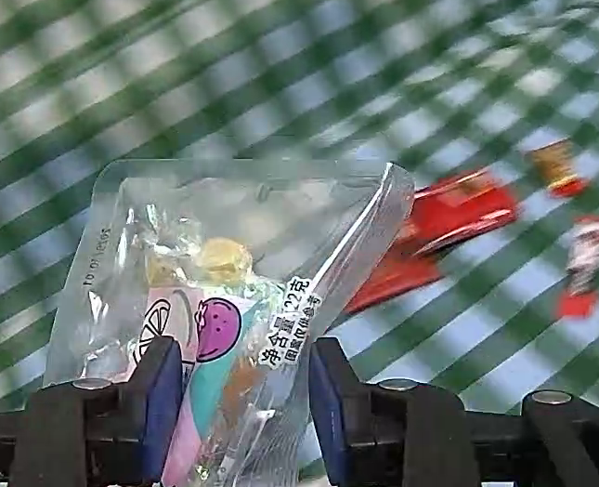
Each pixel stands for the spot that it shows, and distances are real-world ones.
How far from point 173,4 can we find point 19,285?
314 millimetres

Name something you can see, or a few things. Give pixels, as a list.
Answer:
- clear plastic candy bag [225, 274]

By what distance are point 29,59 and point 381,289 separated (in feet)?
1.26

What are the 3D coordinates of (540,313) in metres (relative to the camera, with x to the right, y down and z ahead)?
(0.164, 0.049, 0.451)

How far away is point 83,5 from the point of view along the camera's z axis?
1.992 feet

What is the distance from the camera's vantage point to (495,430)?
9.7 cm

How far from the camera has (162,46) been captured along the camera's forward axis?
638 mm

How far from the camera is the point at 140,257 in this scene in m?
0.16

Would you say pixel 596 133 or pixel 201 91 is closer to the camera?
pixel 596 133

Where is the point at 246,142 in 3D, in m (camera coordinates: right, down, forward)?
(-0.053, -0.100, 0.688)

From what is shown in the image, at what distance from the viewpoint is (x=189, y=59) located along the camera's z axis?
648 mm

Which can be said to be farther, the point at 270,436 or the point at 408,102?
the point at 408,102

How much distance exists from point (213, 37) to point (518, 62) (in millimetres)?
313

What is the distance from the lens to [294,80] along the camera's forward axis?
0.69 meters

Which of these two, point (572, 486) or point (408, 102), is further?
point (408, 102)

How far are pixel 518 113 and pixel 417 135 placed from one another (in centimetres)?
10.1

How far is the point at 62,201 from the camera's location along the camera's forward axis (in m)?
0.64

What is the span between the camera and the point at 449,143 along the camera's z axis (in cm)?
63.7
